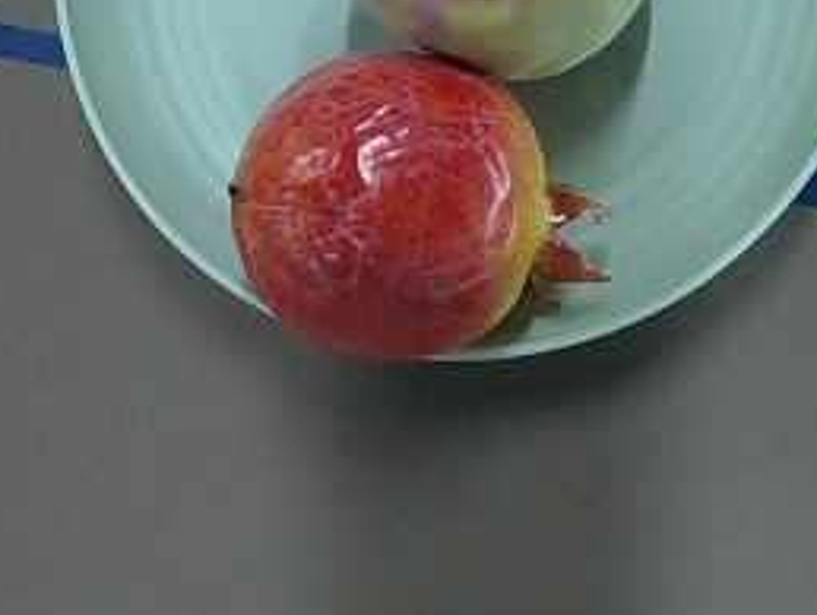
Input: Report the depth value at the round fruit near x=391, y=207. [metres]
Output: 0.35
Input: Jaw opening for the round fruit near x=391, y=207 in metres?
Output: 0.08
